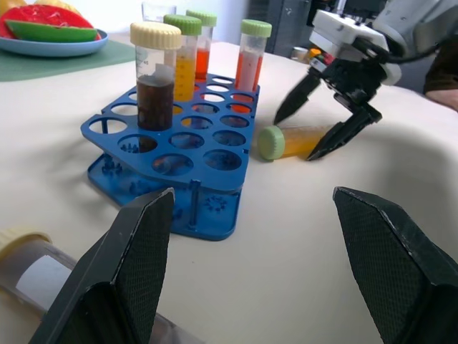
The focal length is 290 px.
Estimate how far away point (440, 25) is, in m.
0.260
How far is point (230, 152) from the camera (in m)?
0.220
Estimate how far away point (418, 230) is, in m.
0.069
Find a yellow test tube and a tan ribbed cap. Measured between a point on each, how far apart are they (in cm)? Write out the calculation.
Yellow test tube: at (189, 25), depth ≈ 24.7 cm
Tan ribbed cap: at (152, 35), depth ≈ 18.8 cm
Offset in the image plane ≈ 4.1 cm
Depth offset = 24.7 - 18.8 = 5.9 cm
Total distance = √(offset in the image plane² + depth offset²) = √(4.1² + 5.9²) = 7.2 cm
